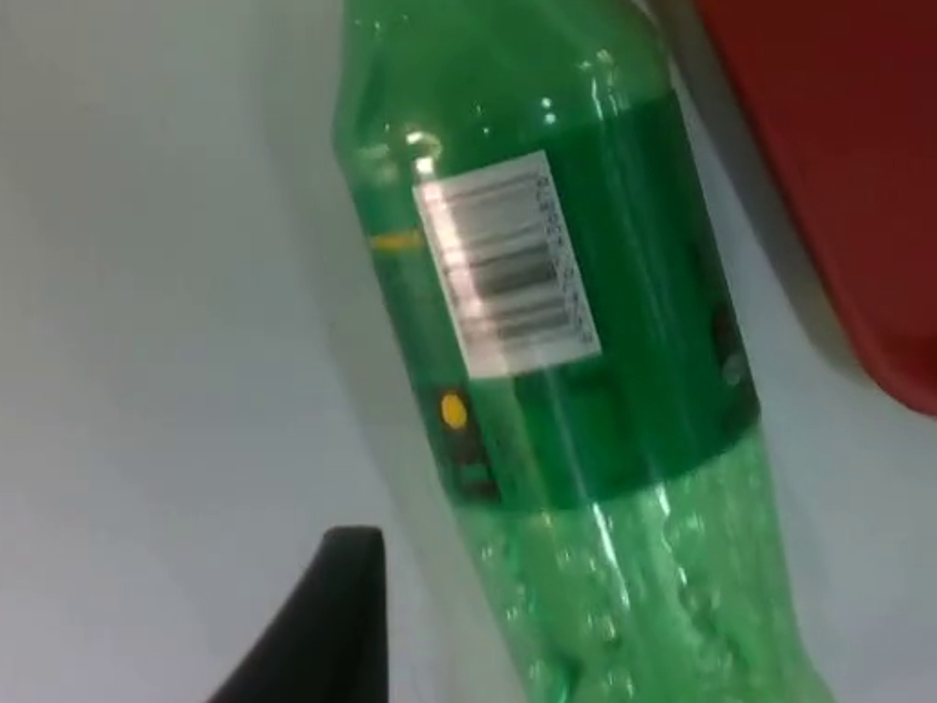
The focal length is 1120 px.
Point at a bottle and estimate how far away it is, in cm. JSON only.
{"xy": [510, 139], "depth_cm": 17.4}
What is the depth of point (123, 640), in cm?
23.1
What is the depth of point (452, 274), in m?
0.180
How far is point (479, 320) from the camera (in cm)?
18.1
